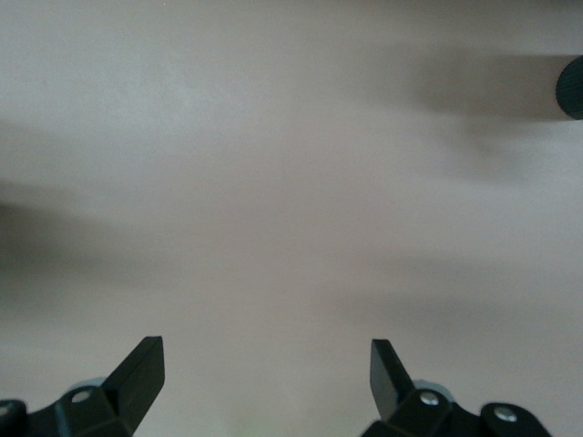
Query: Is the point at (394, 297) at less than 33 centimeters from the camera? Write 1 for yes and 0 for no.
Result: 0
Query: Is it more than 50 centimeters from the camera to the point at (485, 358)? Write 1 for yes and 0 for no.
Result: 1
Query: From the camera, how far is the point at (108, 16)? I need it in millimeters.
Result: 544 millimeters
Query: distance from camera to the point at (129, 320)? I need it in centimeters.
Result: 63.1 centimeters
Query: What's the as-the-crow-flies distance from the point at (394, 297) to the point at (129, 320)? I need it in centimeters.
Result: 47.3 centimeters
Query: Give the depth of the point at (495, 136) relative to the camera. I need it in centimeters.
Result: 55.7 centimeters
